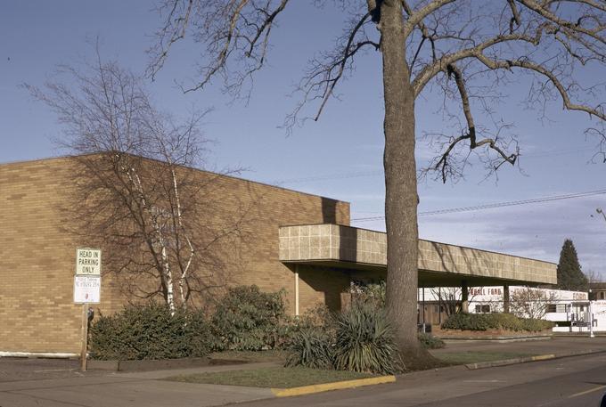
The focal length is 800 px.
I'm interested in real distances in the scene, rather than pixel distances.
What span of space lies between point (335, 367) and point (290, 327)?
6834mm

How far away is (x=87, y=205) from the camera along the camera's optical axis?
23.8 metres

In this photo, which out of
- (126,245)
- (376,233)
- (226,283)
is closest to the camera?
(126,245)

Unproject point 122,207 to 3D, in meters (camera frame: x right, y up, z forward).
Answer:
(-5.26, -0.13, 23.44)

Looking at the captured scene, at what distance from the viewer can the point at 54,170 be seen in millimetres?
25109

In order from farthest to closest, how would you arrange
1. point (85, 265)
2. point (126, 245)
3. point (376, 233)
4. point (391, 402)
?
point (376, 233) → point (126, 245) → point (85, 265) → point (391, 402)

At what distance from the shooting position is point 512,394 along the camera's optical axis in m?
16.2

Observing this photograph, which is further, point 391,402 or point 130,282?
point 130,282

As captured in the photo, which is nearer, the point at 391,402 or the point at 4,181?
the point at 391,402

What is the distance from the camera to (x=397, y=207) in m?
22.2

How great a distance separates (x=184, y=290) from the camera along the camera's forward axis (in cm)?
2644

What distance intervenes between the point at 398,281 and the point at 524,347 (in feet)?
52.7

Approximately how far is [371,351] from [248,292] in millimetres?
8018

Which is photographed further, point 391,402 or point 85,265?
point 85,265

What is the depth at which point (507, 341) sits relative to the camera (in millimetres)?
43156

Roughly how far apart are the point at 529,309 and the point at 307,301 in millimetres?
38962

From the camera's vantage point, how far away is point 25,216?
25.7m

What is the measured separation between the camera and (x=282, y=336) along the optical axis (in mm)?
27000

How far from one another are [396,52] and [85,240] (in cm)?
1061

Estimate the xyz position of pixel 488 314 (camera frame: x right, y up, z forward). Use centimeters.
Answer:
(1109, -665, 4797)

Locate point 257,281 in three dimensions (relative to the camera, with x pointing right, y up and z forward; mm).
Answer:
(-1704, -2969, 30422)

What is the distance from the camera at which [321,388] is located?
17.2 m

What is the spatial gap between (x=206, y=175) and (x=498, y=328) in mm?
26303
